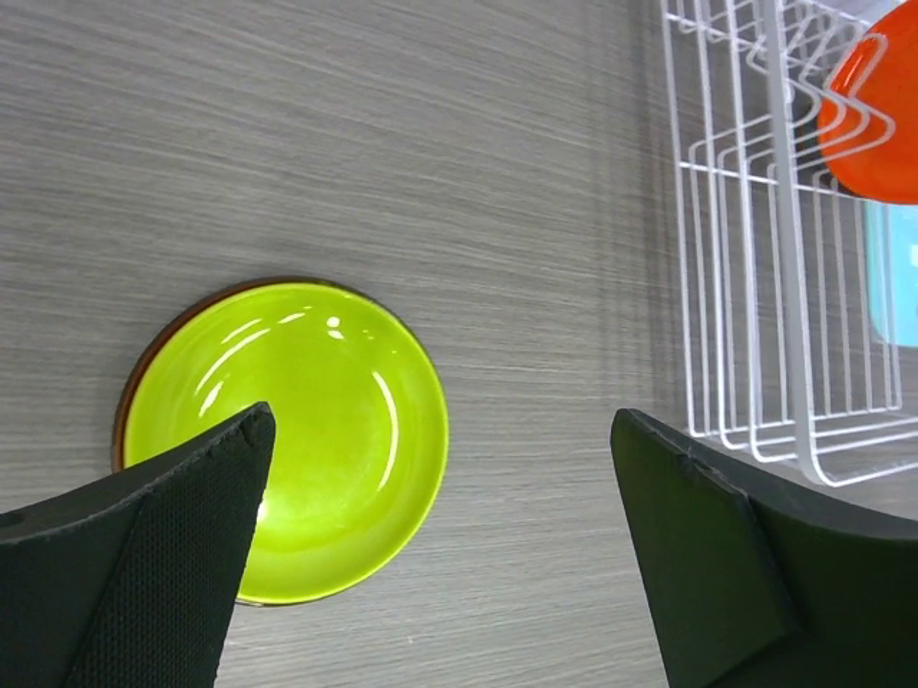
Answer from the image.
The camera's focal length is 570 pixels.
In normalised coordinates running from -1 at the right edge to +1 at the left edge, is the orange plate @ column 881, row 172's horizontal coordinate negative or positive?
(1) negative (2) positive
(1)
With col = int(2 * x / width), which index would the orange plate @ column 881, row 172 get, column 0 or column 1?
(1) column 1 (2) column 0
(1)
